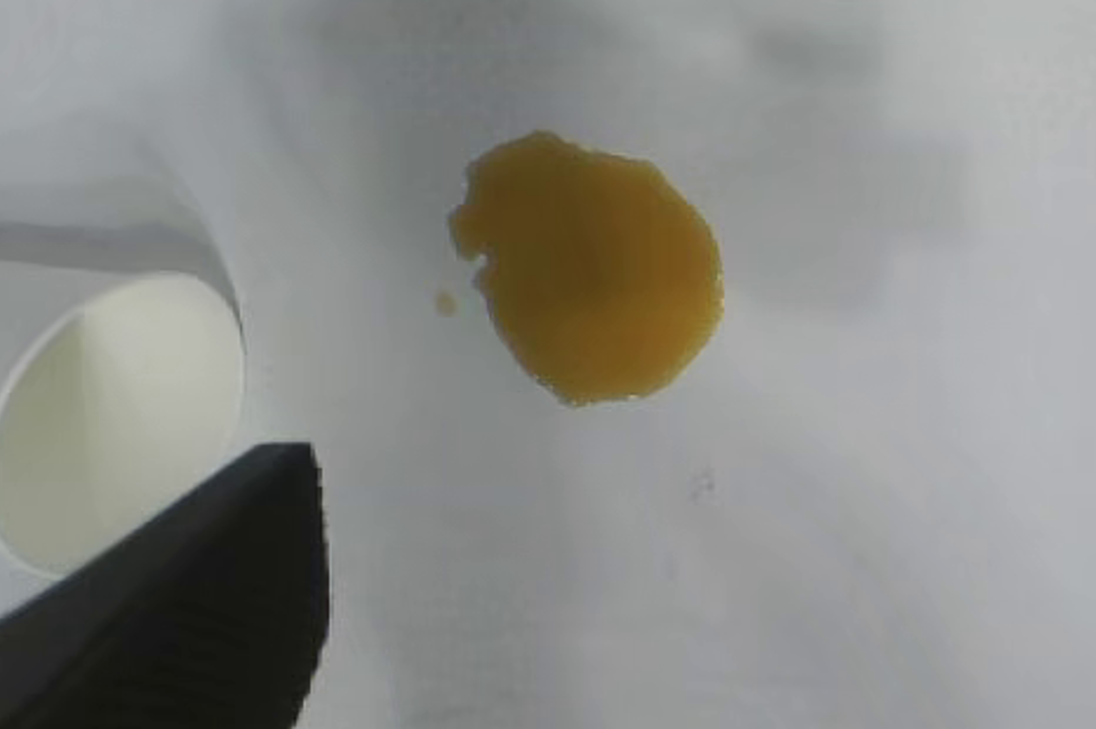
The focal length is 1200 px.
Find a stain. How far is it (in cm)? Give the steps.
Position in the image: (591, 266)
Endpoints: (533, 134), (658, 390)
Span in the image = sqrt((658 - 533)^2 + (390 - 134)^2) = 285 px
Physical span ≈ 6.2 cm
Depth = focal length * physical span / span in the image = 1200 * 6.2 / 285 = 26.1 cm
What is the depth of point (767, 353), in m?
0.252
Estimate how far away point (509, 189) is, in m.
0.265
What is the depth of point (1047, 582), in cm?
23.9
